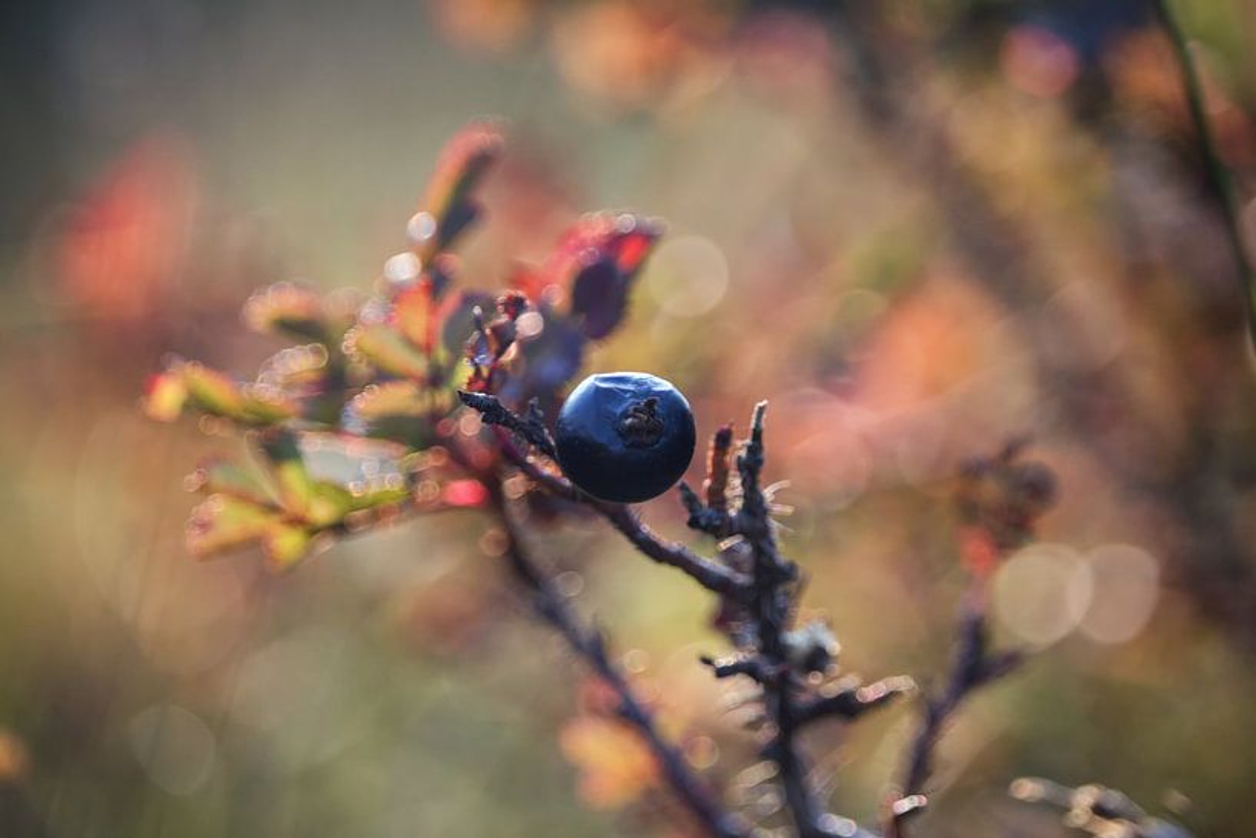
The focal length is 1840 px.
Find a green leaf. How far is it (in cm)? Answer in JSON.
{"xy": [226, 525], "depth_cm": 13.0}
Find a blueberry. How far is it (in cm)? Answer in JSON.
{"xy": [624, 435], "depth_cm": 10.5}
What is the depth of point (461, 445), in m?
0.130
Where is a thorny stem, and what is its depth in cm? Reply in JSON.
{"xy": [774, 635], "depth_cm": 11.2}
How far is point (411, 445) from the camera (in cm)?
12.6
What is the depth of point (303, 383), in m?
0.135
